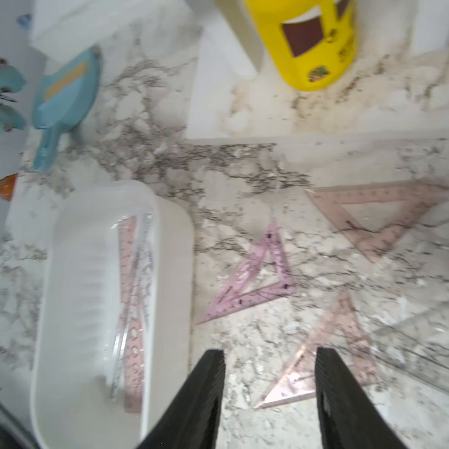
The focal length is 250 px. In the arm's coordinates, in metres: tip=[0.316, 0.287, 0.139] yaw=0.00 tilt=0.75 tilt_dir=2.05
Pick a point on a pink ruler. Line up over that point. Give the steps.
Pink ruler: at (229, 301)
Where the gripper would land: (325, 314)
Error right in the image ≈ -0.093 m
Error up in the image ≈ 0.006 m
Image right, in the arm's axes = (cos(yaw), sin(yaw)) = (cos(0.00), sin(0.00)) = (1.000, 0.000)
Image up, in the arm's axes = (-sin(yaw), cos(yaw)) = (0.000, 1.000)
Move = error right × image right + error up × image up = -0.093 × (1.000, 0.000) + 0.006 × (0.000, 1.000) = (-0.093, 0.006) m
Target = tip + move = (0.316, 0.287) + (-0.093, 0.006) = (0.223, 0.293) m
Distance to move = √((-0.093)² + 0.006²) = 0.093 m
Already lined up (within 0.02 m)? 0.093 ≥ 0.02, so no
